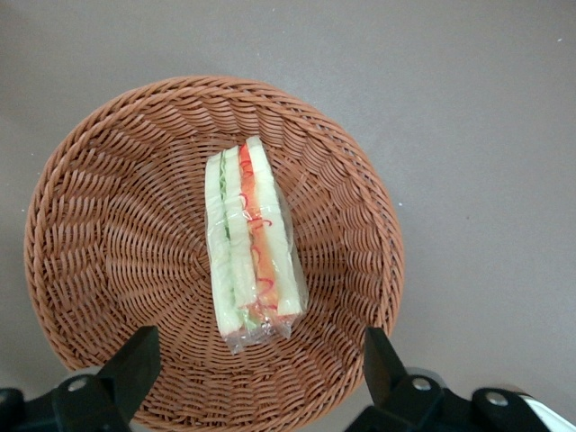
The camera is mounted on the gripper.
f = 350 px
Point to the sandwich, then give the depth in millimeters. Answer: (252, 247), 210 millimeters
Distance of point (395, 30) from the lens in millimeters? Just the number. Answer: 285
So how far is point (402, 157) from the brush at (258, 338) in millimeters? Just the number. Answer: can't see any brush
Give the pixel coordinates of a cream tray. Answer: no cream tray visible
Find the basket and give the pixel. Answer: (108, 225)
